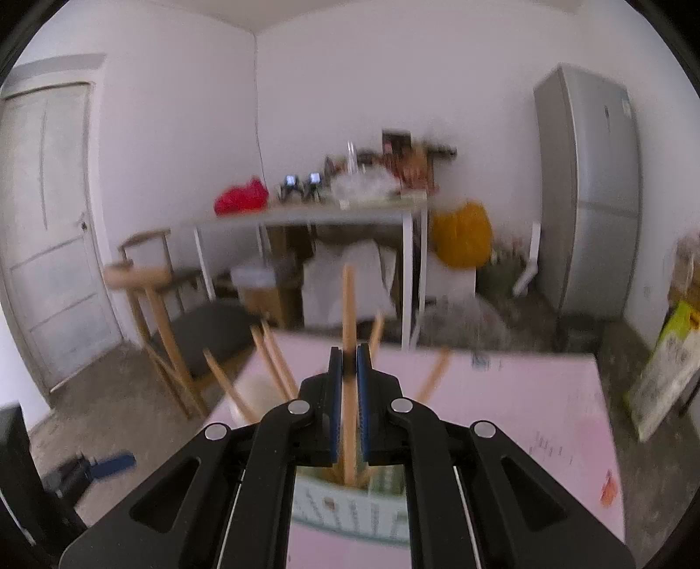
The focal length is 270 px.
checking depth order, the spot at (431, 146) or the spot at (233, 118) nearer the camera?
spot at (431, 146)
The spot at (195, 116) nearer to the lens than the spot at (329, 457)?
nope
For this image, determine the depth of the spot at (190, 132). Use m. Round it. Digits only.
1.6
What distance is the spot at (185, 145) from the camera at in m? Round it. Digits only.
1.6
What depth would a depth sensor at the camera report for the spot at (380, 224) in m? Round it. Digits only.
1.8
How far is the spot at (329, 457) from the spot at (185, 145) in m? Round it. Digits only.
2.2
